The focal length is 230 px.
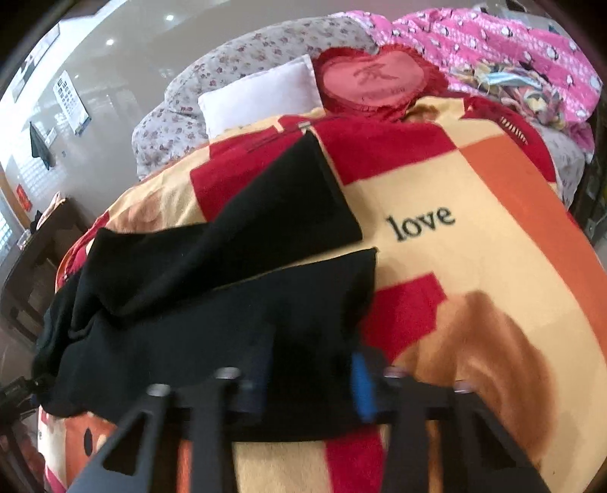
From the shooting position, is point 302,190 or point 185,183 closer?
point 302,190

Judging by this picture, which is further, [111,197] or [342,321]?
[111,197]

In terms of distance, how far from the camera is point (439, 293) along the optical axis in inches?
5.02

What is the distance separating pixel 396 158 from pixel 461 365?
17.5 cm

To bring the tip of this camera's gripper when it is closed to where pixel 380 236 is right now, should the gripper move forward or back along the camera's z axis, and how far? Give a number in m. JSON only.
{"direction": "forward", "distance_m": 0.041}

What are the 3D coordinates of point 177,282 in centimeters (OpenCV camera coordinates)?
(-10.4, 1.1, 17.1)

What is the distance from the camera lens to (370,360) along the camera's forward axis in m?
0.085

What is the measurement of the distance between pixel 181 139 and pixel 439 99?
2.801 feet

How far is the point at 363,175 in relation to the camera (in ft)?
0.618

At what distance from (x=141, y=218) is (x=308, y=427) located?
0.286m

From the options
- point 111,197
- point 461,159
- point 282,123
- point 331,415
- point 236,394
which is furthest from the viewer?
point 111,197

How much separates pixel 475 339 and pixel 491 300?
0.096ft

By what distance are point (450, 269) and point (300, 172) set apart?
128 millimetres

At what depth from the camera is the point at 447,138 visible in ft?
0.565

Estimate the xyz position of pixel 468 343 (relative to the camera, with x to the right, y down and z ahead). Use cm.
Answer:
(9.0, 4.1, 10.2)

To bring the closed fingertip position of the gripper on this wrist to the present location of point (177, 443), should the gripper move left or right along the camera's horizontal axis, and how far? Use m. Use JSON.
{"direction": "left", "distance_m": 0.043}

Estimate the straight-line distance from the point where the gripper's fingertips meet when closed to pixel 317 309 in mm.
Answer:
17

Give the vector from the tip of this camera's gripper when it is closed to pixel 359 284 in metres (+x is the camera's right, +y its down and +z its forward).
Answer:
(0.030, -0.028, 0.002)

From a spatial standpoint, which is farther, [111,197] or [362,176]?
[111,197]

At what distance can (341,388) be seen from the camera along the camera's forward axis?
0.331ft

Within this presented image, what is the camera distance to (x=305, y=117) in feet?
1.114

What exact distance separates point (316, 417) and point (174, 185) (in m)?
0.263

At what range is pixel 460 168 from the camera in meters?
0.165

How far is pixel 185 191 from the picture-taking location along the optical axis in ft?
0.727

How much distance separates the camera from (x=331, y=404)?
0.326ft

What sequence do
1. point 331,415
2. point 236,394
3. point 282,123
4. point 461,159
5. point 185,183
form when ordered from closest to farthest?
point 236,394 → point 331,415 → point 461,159 → point 185,183 → point 282,123

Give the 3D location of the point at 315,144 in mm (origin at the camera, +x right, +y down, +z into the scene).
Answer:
(8, -99, 168)
